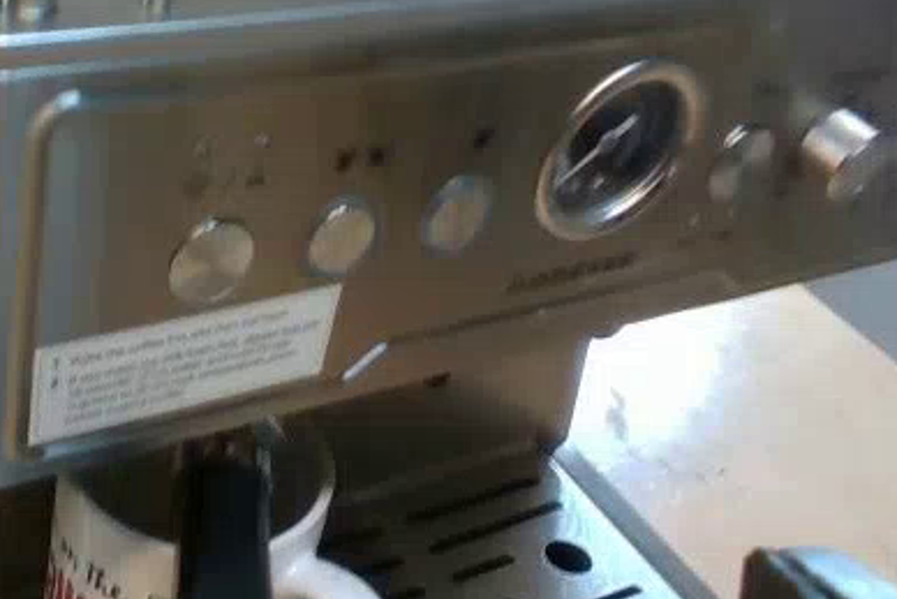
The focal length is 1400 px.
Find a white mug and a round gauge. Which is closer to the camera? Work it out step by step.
White mug: pixel (112, 565), depth ≈ 38.7 cm
Round gauge: pixel (629, 128), depth ≈ 31.5 cm
Compare the depths: 31.5 < 38.7
Answer: round gauge
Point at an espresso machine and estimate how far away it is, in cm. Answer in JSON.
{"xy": [162, 105], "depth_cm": 23.8}
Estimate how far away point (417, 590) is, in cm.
51.0
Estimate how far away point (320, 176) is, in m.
0.268
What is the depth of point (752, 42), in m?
0.311
